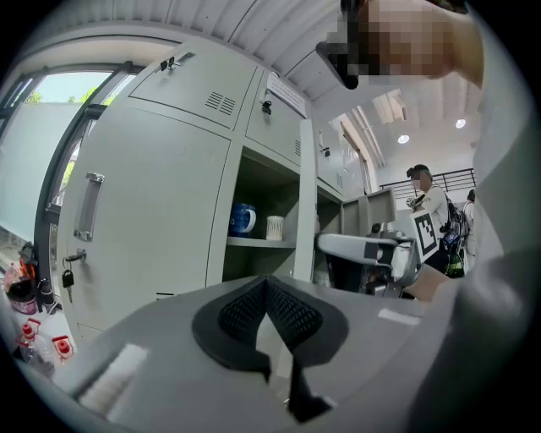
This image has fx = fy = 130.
range to point [326, 117]	129 centimetres
range to point [177, 220]	19 centimetres
range to point [169, 154]	19 centimetres
range to point [293, 115]	41 centimetres
range to point [153, 219]	17 centimetres
range to point [251, 141]	29 centimetres
viewer distance to point [272, 227]	40 centimetres
